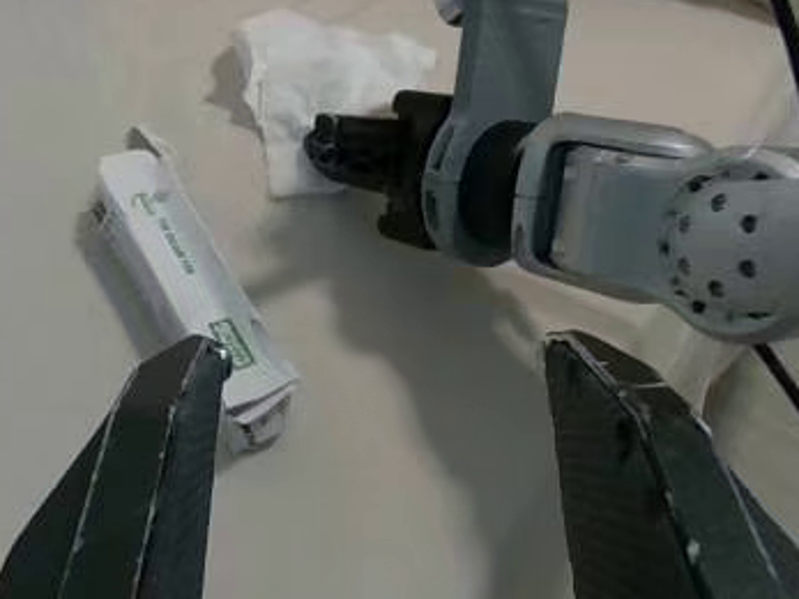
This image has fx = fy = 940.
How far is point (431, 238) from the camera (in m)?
0.38
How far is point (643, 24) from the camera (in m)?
0.57
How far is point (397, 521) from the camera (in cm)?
34.0
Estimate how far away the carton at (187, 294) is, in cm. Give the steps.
Real span ≈ 3.6 cm
Edges: (152, 315), (228, 271)
Apparent span = √((228 − 152)² + (315 − 271)²) = 88 px
Distance = focal length × real span ÷ apparent span = 940 × 3.6 ÷ 88 = 38.5 cm
